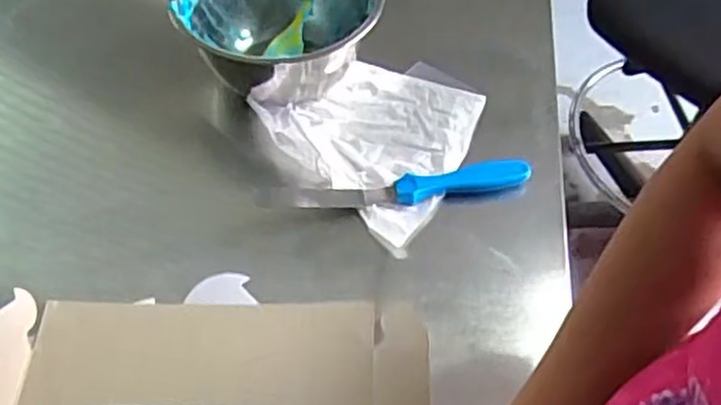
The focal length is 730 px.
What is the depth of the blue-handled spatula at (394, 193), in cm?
58.4
